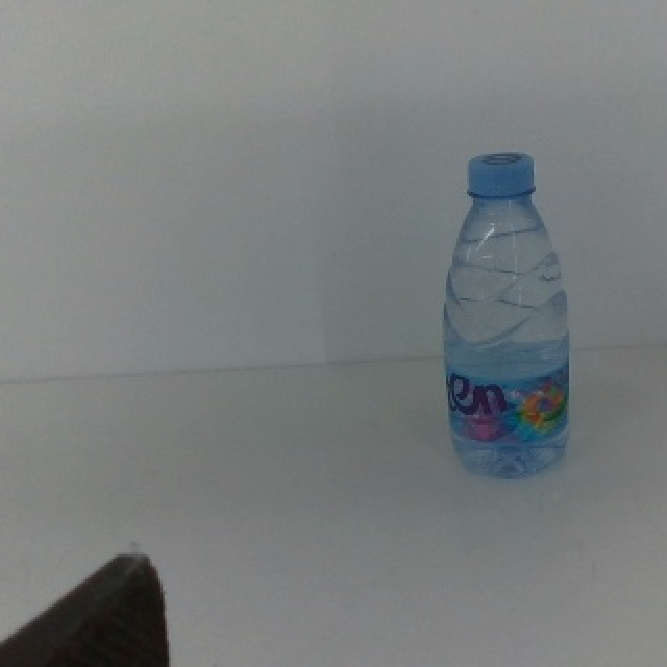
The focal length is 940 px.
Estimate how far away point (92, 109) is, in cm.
58.5
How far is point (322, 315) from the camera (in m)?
0.648
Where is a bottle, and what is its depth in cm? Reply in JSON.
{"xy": [507, 305], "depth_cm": 46.5}
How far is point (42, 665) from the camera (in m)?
0.088
